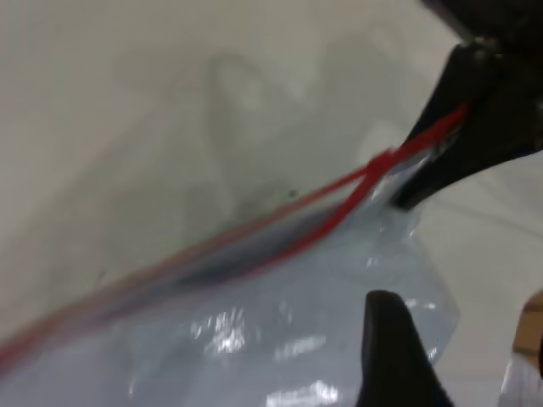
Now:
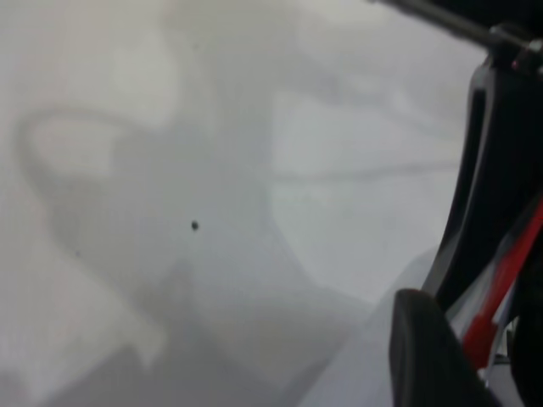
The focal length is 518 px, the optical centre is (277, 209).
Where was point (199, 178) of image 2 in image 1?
[307, 163]
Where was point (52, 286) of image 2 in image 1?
[198, 193]
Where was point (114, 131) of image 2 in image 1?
[262, 114]
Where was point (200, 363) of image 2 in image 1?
[272, 284]
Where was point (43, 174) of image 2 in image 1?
[213, 125]
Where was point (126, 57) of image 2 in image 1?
[283, 71]
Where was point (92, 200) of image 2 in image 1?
[236, 152]
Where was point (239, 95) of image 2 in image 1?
[352, 119]
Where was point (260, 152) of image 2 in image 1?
[356, 162]
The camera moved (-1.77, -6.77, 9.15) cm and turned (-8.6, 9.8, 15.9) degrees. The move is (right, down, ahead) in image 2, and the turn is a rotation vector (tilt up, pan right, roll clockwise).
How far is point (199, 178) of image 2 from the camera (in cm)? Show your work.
Same point in image 1: (307, 163)
Lens distortion: small
Corrected for the turn = (307, 163) rotated by (8.6, -9.8, -15.9) degrees = (193, 89)
Shift in y = 89 - 178 = -89 px
Pixels from centre = 89 - 209 = -120 px
Depth = (focal length · move down - pixels from centre · move ahead) / shift = (518 · (-6.77) - (-120) · 9.15) / (-89) = (-3506.86 - (-1098)) / (-89) = -2408.86 / (-89) = 27.1 cm
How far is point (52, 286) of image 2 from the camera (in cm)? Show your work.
Same point in image 1: (198, 193)
Lens distortion: small
Corrected for the turn = (198, 193) rotated by (8.6, -9.8, -15.9) degrees = (91, 149)
Shift in y = 149 - 286 = -137 px
Pixels from centre = 149 - 209 = -60 px
Depth = (focal length · move down - pixels from centre · move ahead) / shift = (518 · (-6.77) - (-60) · 9.15) / (-137) = (-3506.86 - (-549)) / (-137) = -2957.86 / (-137) = 21.6 cm
